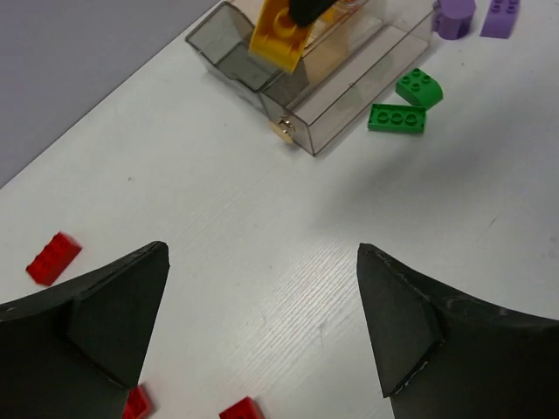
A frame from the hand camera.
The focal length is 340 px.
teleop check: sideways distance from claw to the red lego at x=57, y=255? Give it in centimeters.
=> That's 26.9 cm left.
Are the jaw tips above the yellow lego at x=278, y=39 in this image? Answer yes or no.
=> No.
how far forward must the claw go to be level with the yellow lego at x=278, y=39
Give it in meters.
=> 0.143 m forward.
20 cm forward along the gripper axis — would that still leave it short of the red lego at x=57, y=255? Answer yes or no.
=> No
